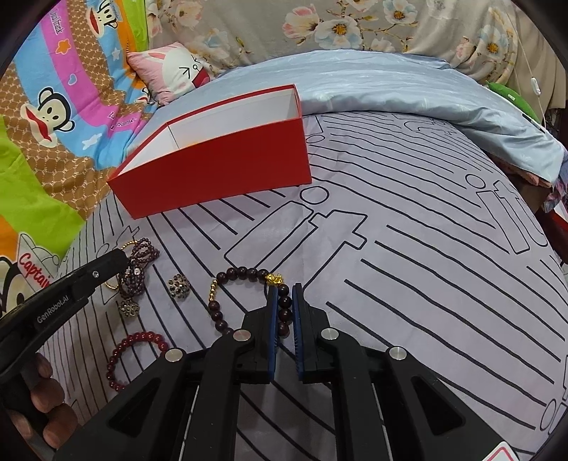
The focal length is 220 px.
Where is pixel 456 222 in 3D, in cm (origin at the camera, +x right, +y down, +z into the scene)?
(13.9, -1.3, 13.9)

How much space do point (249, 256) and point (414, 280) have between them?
11.7cm

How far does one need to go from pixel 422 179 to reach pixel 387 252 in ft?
0.32

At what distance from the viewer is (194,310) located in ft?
0.47

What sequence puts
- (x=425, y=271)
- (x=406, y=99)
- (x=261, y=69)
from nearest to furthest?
(x=425, y=271)
(x=406, y=99)
(x=261, y=69)

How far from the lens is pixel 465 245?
0.408 feet

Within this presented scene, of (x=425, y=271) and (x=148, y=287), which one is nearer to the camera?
(x=425, y=271)

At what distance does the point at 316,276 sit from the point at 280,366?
62mm

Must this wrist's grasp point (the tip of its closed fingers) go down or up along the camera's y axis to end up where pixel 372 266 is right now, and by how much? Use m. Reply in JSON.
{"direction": "up", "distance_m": 0.018}

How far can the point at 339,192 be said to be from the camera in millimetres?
187

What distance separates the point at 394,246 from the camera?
0.463 feet

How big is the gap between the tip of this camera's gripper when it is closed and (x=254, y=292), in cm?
2.6

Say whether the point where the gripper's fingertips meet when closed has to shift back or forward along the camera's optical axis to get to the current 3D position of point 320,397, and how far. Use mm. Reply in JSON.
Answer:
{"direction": "back", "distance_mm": 36}

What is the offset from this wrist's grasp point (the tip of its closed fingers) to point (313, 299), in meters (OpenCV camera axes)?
(0.016, 0.001, 0.003)

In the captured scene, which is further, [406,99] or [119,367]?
[406,99]

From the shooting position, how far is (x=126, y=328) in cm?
14.0

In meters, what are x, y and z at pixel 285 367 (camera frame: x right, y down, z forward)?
(0.000, 0.072, 0.109)

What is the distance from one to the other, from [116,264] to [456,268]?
0.25 meters

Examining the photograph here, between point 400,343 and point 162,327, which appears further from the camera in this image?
point 162,327

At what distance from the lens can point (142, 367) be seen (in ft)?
0.38

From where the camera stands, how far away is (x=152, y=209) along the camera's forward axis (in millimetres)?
226

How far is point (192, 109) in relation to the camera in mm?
437

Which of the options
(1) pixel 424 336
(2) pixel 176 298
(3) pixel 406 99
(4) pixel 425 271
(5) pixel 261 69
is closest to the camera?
(1) pixel 424 336

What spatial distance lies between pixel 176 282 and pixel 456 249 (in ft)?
0.68

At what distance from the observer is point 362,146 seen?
0.23m

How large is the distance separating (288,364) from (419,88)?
0.53 metres

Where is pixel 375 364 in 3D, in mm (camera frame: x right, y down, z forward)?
(31, 43, 63)
